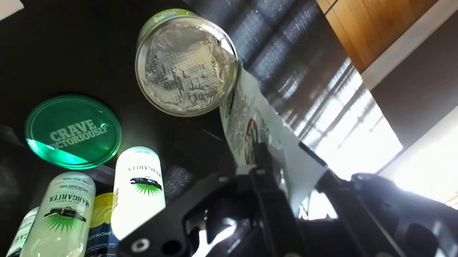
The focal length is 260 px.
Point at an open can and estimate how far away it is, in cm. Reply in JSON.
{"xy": [186, 67], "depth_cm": 22.9}
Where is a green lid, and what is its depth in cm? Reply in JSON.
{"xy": [73, 131], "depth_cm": 27.9}
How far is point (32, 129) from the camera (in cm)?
26.5
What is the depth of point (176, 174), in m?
0.36
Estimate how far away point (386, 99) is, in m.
1.31
